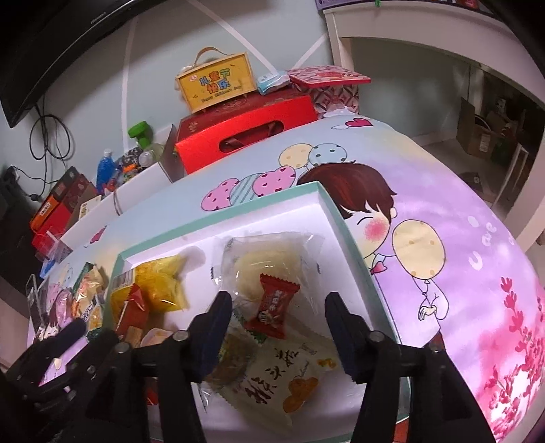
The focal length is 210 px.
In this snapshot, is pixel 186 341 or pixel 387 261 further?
pixel 387 261

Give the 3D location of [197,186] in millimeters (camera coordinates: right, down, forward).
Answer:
(-134, -92, 333)

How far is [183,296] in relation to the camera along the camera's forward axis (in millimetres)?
201

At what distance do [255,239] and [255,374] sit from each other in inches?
4.31

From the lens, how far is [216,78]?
0.428 metres

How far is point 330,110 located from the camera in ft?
1.634

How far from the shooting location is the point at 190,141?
0.394 metres

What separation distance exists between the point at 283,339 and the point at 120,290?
173mm

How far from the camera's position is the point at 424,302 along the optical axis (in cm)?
13.8

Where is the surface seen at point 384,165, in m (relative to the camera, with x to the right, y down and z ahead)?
(0.145, -0.101, 0.240)

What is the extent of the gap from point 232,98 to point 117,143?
0.436 meters

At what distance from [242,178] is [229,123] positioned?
0.191m

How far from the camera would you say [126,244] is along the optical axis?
295 millimetres

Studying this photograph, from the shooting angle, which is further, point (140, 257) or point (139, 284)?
point (140, 257)

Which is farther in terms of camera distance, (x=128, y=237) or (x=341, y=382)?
(x=128, y=237)

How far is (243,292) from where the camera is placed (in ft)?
0.521

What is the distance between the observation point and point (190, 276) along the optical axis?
0.220 meters
